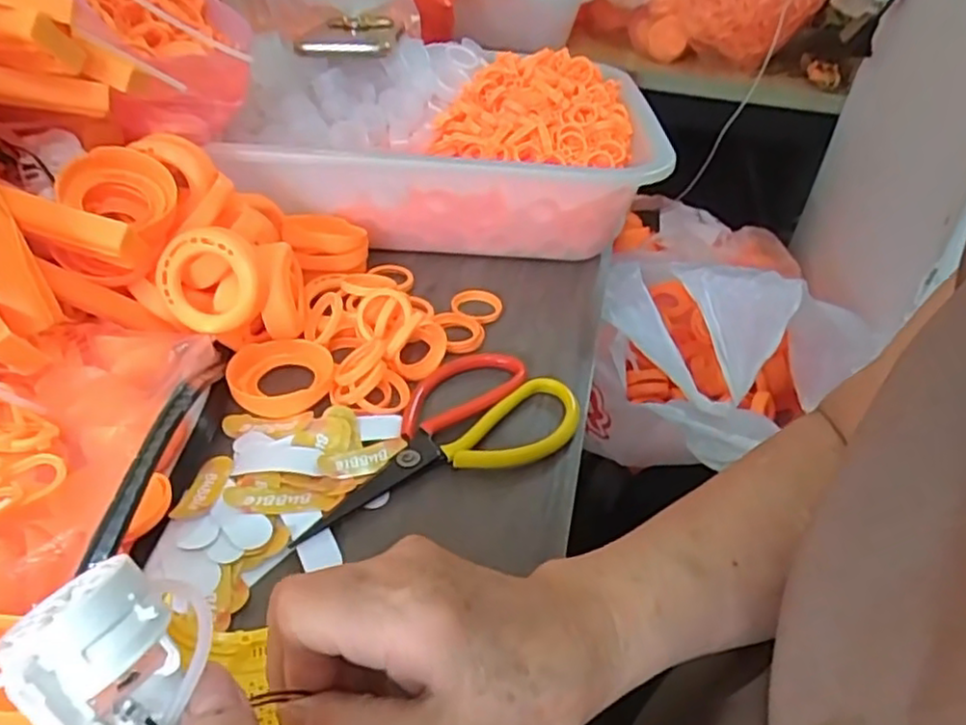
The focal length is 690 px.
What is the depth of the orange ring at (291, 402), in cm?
40.4
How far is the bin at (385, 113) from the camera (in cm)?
56.5
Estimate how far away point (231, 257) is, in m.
0.378
